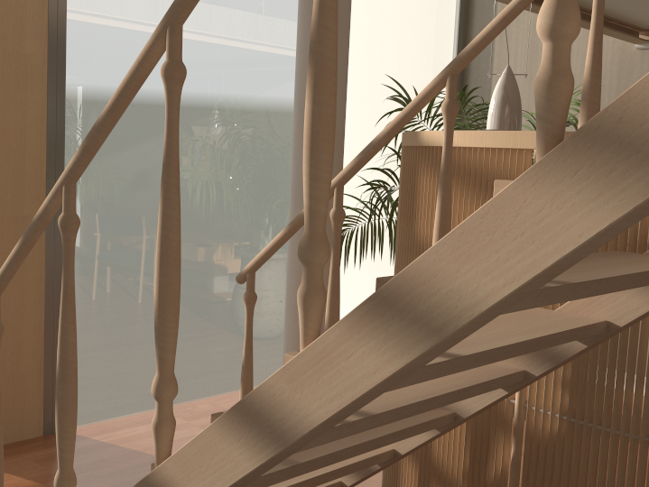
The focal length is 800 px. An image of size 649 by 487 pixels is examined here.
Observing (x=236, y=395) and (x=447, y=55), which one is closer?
(x=236, y=395)

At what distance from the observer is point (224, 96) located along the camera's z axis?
15.9 ft

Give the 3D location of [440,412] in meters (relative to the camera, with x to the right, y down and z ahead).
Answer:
(0.33, 0.47, 2.24)

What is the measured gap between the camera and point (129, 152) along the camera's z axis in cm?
443

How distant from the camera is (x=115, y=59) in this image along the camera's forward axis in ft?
14.1

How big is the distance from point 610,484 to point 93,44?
10.9ft

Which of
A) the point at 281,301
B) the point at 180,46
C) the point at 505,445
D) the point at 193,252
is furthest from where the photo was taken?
the point at 281,301

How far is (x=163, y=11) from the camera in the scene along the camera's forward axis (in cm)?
448

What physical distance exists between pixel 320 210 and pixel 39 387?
11.0 feet

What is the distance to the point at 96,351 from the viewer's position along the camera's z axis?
4420 millimetres

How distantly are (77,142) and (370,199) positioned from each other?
5.21 ft

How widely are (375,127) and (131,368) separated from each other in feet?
8.13

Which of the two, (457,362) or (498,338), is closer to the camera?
(457,362)

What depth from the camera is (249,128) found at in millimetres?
5005

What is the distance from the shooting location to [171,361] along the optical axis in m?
1.65

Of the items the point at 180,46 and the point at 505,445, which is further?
the point at 505,445

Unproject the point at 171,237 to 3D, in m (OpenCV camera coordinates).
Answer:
(-0.31, -0.01, 1.61)

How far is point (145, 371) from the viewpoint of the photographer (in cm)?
466

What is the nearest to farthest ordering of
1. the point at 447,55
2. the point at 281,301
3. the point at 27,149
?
the point at 27,149
the point at 281,301
the point at 447,55

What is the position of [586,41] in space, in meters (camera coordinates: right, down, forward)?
(1.88, -1.46, 5.73)

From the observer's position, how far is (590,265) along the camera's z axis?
1584 mm

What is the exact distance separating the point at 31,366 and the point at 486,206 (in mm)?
3607

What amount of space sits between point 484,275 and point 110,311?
12.1 feet
